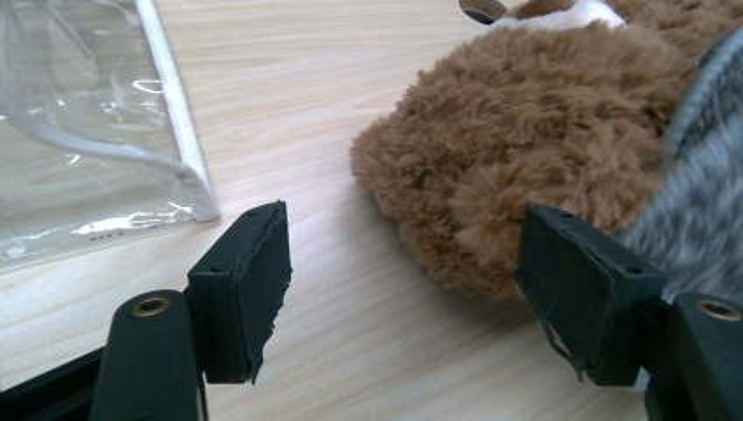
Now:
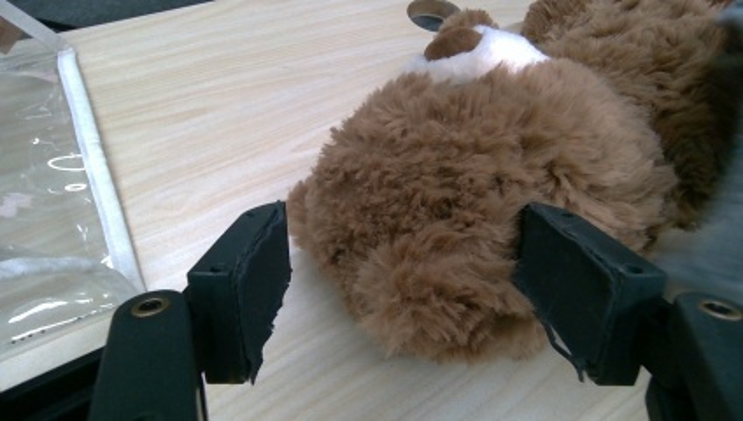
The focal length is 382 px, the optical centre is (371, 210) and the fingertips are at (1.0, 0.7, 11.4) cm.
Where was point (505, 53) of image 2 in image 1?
[601, 13]
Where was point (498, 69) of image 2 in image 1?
[597, 23]
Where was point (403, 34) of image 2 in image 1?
[454, 21]
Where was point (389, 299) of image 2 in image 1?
[493, 215]
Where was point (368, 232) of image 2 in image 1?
[465, 152]
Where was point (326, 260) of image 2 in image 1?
[409, 183]
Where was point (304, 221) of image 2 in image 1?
[377, 157]
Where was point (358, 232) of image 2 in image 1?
[454, 152]
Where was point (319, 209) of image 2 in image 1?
[410, 135]
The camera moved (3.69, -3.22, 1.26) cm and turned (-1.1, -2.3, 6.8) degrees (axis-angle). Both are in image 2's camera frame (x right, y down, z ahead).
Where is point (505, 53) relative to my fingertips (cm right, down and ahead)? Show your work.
In image 1: (601, 13)
Lens distortion: small
With the camera's turn undone = (601, 13) rotated by (1.1, 2.3, -6.8) degrees = (598, -29)
Disparity in x = 598 - 505 = 93 px
Pixels from centre = 598 - 371 = 227 px
Depth = (focal length · move right - pixels from centre · move ahead) / disparity = (382 · 3.69 - 227 · 1.26) / 93 = (1409.58 - 286.02) / 93 = 1123.56 / 93 = 12.1 cm
Right of the camera = (x - centre x) · depth / focal length = (505 - 371) · 12.1 / 382 = 4.2 cm
Down from the camera = (y - centre y) · depth / focal length = (53 - 210) · 12.1 / 382 = -5.0 cm
From the fingertips = (right, down, depth) - fingertips = (4.2, -5.0, 12.1) - (1.0, 0.7, 11.4) = (3.2, -5.7, 0.7) cm
If I closed now, would that point be between the fingertips? no
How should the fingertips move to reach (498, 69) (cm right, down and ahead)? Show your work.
In image 1: (597, 23)
Lens distortion: small
With the camera's turn undone = (597, 23) rotated by (1.1, 2.3, -6.8) degrees = (595, -18)
Disparity in x = 595 - 498 = 97 px
Pixels from centre = 595 - 371 = 224 px
Depth = (focal length · move right - pixels from centre · move ahead) / disparity = (382 · 3.69 - 224 · 1.26) / 97 = (1409.58 - 282.24) / 97 = 1127.34 / 97 = 11.6 cm
Right of the camera = (x - centre x) · depth / focal length = (498 - 371) · 11.6 / 382 = 3.9 cm
Down from the camera = (y - centre y) · depth / focal length = (69 - 210) · 11.6 / 382 = -4.3 cm
From the fingertips = (right, down, depth) - fingertips = (3.9, -4.3, 11.6) - (1.0, 0.7, 11.4) = (2.9, -5.0, 0.2) cm
If I closed now, would that point be between the fingertips? no
